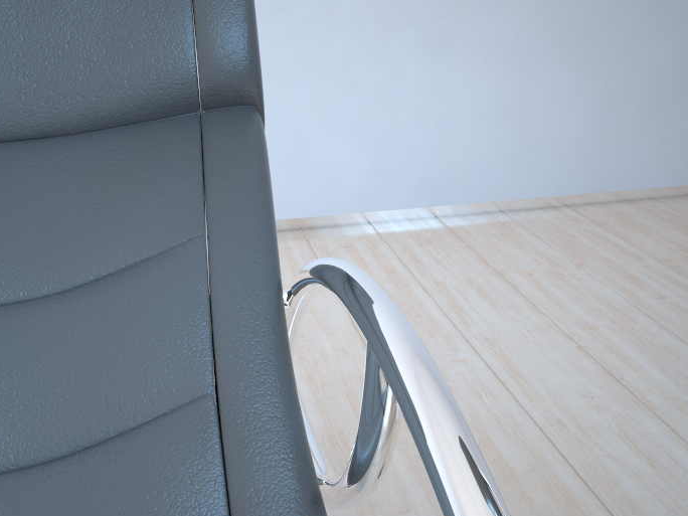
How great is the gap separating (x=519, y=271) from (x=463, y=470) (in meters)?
2.26

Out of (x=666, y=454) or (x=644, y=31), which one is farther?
(x=644, y=31)

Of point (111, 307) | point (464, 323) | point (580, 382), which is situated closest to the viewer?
point (111, 307)

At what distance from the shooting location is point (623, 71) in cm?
323

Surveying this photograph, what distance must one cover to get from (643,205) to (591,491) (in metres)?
1.96

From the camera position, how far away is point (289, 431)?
2.68ft

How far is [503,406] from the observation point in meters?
1.88

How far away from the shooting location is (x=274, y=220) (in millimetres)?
1004

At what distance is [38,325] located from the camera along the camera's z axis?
0.91 m

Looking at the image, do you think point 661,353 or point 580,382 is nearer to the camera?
point 580,382

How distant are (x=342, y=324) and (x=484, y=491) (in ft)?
6.17

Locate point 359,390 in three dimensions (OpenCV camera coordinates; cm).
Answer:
(3, 29, 197)

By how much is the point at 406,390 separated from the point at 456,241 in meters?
2.46

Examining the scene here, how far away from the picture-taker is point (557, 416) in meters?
1.84

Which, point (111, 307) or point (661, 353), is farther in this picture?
point (661, 353)

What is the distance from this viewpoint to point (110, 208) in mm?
1009

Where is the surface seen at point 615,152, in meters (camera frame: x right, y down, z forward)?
(1.00, -0.39, 3.32)

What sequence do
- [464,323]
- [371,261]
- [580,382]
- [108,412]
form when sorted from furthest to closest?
[371,261] → [464,323] → [580,382] → [108,412]

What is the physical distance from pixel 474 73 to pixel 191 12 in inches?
83.4

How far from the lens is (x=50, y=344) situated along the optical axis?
35.2 inches

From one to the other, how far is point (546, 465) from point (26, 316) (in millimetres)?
1076

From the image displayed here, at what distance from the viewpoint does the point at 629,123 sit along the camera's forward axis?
329 centimetres

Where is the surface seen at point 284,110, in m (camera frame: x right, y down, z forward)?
(-0.20, -0.50, 3.03)
